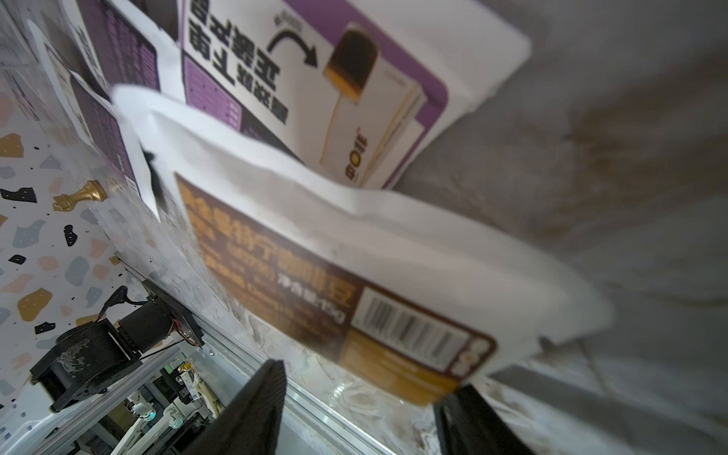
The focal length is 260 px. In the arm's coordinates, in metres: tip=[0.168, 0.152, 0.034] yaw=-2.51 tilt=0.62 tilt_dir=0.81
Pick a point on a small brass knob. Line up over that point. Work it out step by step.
Small brass knob: pixel (92, 192)
Going straight down, the gripper lands at: (391, 325)
Error right in the picture ≈ -0.443 m
Error up in the picture ≈ -0.055 m, ignoring height (the point only appears above the landing spot because of the viewpoint)
Picture right, in the arm's axes = (cos(yaw), sin(yaw)) = (cos(-2.51), sin(-2.51)) = (-0.807, -0.590)
Picture up, in the arm's axes = (-sin(yaw), cos(yaw)) = (0.590, -0.807)
Move = error right · picture right + error up · picture up = -0.443 · (-0.807, -0.590) + (-0.055) · (0.590, -0.807) = (0.325, 0.306) m
Goal = tip + move = (0.168, 0.152) + (0.325, 0.306) = (0.493, 0.458) m
Length of the move = √(0.325² + 0.306²) = 0.446 m
Lined up to begin with (within 0.02 m)? 0.446 ≥ 0.02, so no
